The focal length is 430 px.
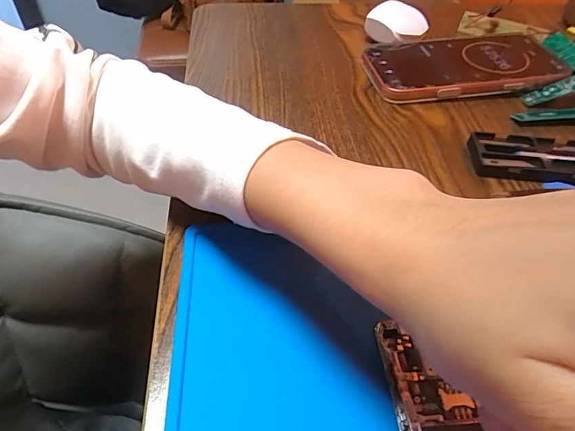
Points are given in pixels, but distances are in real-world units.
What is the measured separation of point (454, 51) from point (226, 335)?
33.2 centimetres

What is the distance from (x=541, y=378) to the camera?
0.280 feet

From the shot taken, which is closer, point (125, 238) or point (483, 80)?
point (483, 80)

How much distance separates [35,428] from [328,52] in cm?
41.0

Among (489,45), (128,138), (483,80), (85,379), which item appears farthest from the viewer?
(85,379)

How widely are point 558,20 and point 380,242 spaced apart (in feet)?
1.631

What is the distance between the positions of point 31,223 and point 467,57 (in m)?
0.432

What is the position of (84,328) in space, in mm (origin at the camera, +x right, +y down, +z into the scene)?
(-203, 113, 425)

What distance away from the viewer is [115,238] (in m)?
0.423

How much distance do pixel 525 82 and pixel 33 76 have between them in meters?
0.356

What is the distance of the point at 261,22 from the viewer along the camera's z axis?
446mm

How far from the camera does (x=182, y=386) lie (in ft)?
0.595

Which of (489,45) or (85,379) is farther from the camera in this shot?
(85,379)

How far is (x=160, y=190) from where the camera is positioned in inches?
9.21

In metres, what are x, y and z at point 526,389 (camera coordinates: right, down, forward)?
(0.049, 0.036, 0.087)

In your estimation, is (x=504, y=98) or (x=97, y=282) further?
(x=97, y=282)

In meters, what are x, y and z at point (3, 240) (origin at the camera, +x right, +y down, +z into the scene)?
(-0.266, 0.024, 0.397)

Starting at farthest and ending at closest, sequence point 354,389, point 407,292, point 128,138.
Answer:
point 128,138 → point 354,389 → point 407,292

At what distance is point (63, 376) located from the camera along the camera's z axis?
0.431 metres

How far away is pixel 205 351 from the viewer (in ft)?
0.635

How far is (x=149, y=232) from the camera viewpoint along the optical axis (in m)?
0.428

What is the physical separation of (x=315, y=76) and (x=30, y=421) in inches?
14.81

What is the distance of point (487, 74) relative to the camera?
1.156ft
